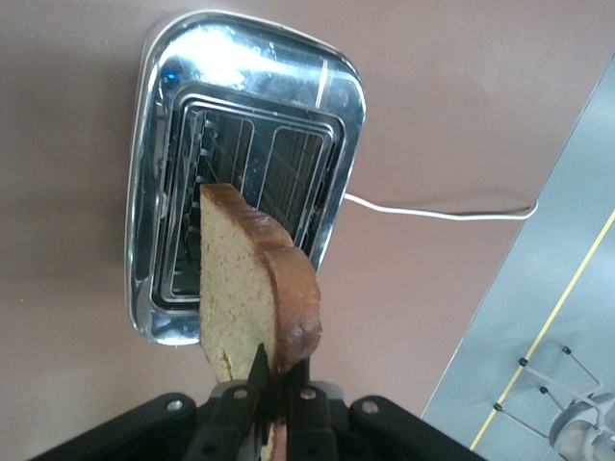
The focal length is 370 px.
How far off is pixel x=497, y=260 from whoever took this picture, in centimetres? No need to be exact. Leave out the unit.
72
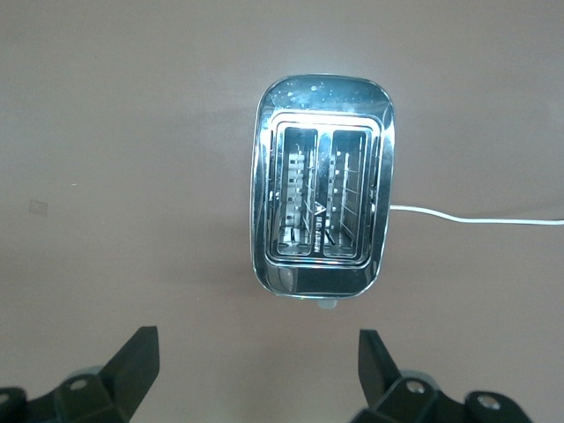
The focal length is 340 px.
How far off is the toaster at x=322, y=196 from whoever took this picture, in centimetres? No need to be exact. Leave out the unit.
37
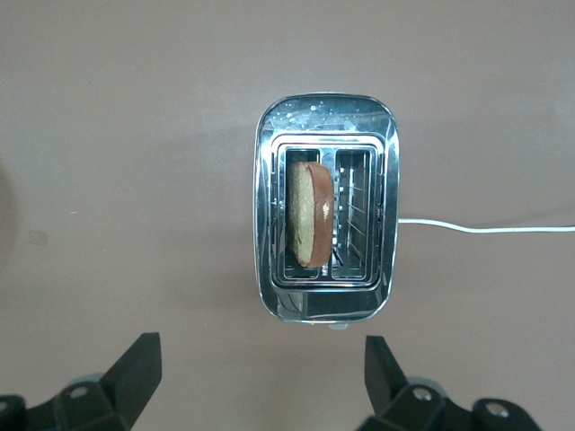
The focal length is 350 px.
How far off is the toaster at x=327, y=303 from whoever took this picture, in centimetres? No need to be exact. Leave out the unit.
38
